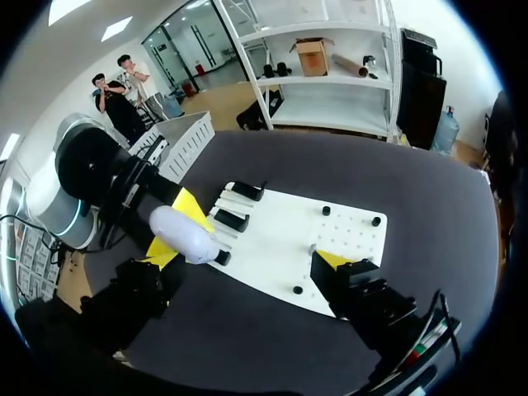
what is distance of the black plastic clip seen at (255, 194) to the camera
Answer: 29.2 cm
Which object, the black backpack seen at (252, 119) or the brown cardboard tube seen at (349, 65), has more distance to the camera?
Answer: the black backpack
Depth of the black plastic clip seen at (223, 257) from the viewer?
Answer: 23.8 cm
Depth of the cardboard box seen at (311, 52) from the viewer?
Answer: 83.2 cm
